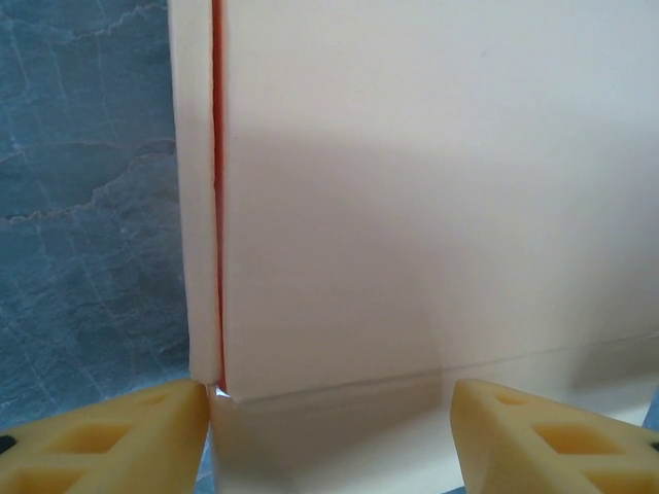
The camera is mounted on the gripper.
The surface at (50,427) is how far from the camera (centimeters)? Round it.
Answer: 7
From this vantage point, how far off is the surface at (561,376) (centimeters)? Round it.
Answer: 11
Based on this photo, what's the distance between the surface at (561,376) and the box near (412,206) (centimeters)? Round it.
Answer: 7
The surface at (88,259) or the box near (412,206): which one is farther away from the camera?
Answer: surface at (88,259)
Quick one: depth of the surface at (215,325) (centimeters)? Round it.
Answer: 8
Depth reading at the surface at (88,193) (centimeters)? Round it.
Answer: 11
